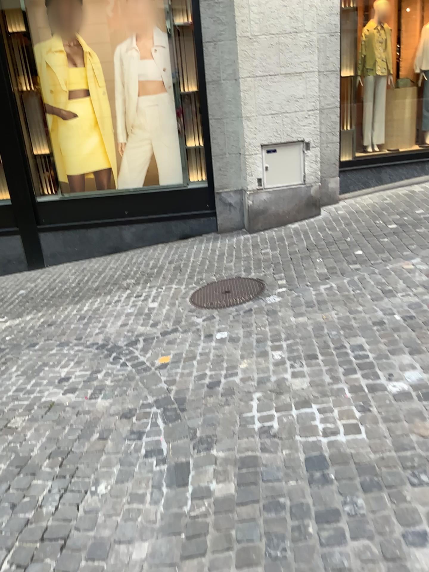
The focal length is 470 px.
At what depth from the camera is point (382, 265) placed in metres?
4.39

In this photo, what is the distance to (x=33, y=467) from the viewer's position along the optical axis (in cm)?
242

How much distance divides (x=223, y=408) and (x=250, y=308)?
1.54 meters

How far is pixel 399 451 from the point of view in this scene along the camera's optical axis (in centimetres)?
209

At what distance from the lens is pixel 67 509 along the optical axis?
2.10 metres

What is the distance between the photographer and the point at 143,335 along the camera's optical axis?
13.3 ft

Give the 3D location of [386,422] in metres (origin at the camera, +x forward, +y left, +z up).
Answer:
(2.29, -0.84, -0.69)

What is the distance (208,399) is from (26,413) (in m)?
1.16

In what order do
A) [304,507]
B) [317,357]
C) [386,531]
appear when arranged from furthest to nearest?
1. [317,357]
2. [304,507]
3. [386,531]

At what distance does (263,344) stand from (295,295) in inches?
35.6

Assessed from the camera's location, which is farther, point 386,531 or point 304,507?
point 304,507

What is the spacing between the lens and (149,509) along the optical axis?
6.71 ft

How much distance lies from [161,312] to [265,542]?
2.87 m

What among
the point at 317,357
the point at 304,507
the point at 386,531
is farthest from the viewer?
the point at 317,357

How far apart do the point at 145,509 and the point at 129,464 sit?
13.5 inches

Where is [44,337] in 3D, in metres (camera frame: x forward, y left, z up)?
(4.39, 1.56, -0.53)

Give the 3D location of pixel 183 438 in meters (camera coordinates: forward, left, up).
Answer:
(2.51, 0.16, -0.84)

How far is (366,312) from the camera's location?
11.6 feet

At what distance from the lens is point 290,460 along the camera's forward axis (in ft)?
7.13

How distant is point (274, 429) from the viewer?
242cm

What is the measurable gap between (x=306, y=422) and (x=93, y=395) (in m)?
1.44
